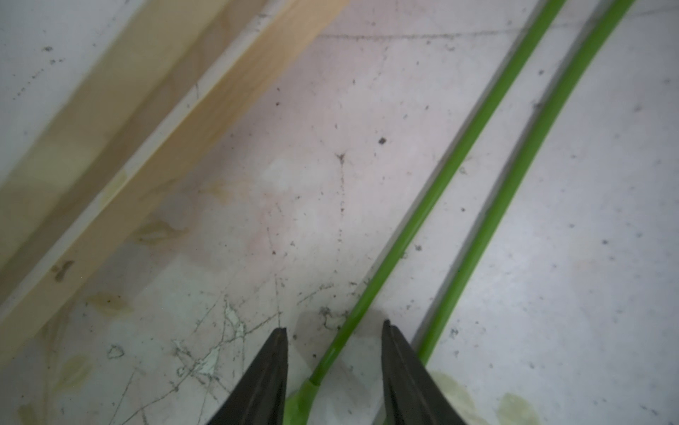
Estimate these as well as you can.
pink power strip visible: False.
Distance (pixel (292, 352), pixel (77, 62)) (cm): 15.6
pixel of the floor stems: (413, 221)
